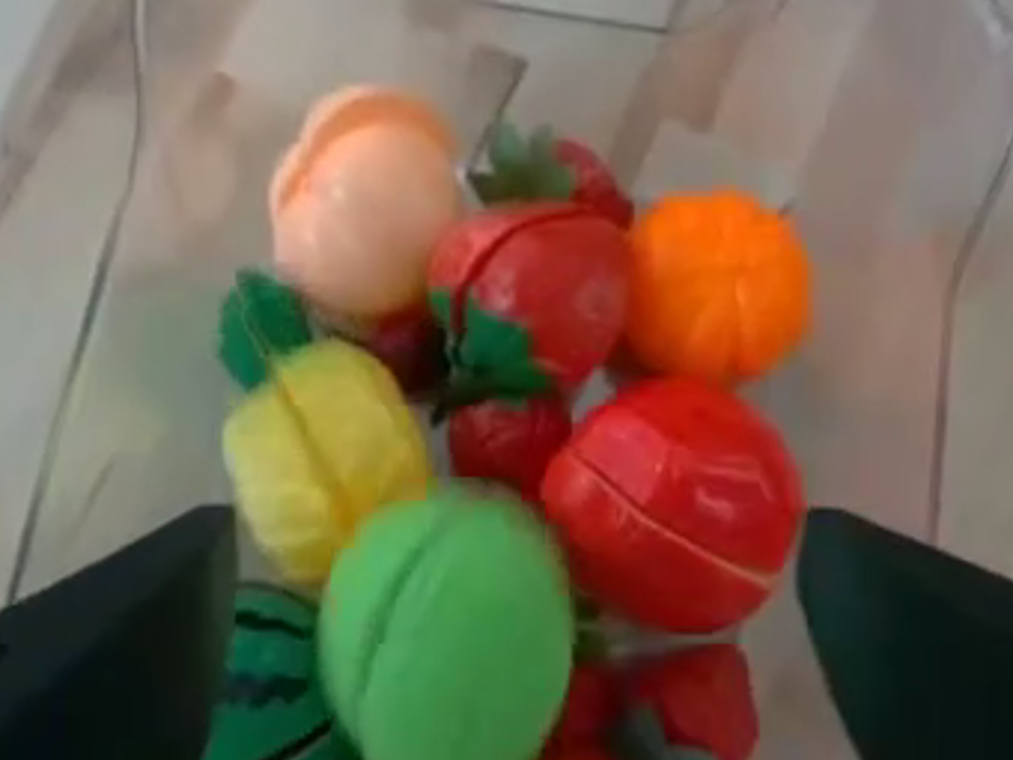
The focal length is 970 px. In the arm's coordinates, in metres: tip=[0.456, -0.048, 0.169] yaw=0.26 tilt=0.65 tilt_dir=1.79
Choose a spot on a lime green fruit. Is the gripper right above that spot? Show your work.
Lime green fruit: pixel (448, 594)
Going straight down, the gripper lands at: (475, 599)
Offset right in the picture ≈ -0.005 m
Offset up in the picture ≈ 0.001 m
Picture right, in the arm's axes = (cos(yaw), sin(yaw)) = (cos(0.26), sin(0.26)) = (0.966, 0.257)
Picture up, in the arm's axes = (-sin(yaw), cos(yaw)) = (-0.257, 0.966)
Move = offset right × picture right + offset up × picture up = -0.005 × (0.966, 0.257) + 0.001 × (-0.257, 0.966) = (-0.005, 0.000) m
New position = tip + move = (0.456, -0.048) + (-0.005, 0.000) = (0.451, -0.048) m
Length of the move = √((-0.005)² + 0.000²) = 0.005 m
Lined up (within 0.02 m)? 0.005 < 0.02, so yes
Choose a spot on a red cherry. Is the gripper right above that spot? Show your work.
Red cherry: pixel (507, 433)
Going straight down, the gripper lands at: (475, 599)
Offset right in the picture ≈ 0.011 m
Offset up in the picture ≈ 0.041 m
Picture right, in the arm's axes = (cos(yaw), sin(yaw)) = (cos(0.26), sin(0.26)) = (0.966, 0.257)
Picture up, in the arm's axes = (-sin(yaw), cos(yaw)) = (-0.257, 0.966)
Move = offset right × picture right + offset up × picture up = 0.011 × (0.966, 0.257) + 0.041 × (-0.257, 0.966) = (0.000, 0.042) m
New position = tip + move = (0.456, -0.048) + (0.000, 0.042) = (0.456, -0.006) m
Length of the move = √(0.000² + 0.042²) = 0.042 m
Lined up (within 0.02 m)? 0.042 ≥ 0.02, so no
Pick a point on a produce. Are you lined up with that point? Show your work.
Produce: pixel (674, 493)
Going straight down, the gripper lands at: (475, 599)
Offset right in the picture ≈ 0.044 m
Offset up in the picture ≈ 0.023 m
Picture right, in the arm's axes = (cos(yaw), sin(yaw)) = (cos(0.26), sin(0.26)) = (0.966, 0.257)
Picture up, in the arm's axes = (-sin(yaw), cos(yaw)) = (-0.257, 0.966)
Move = offset right × picture right + offset up × picture up = 0.044 × (0.966, 0.257) + 0.023 × (-0.257, 0.966) = (0.037, 0.034) m
New position = tip + move = (0.456, -0.048) + (0.037, 0.034) = (0.493, -0.014) m
Length of the move = √(0.037² + 0.034²) = 0.050 m
Lined up (within 0.02 m)? 0.050 ≥ 0.02, so no
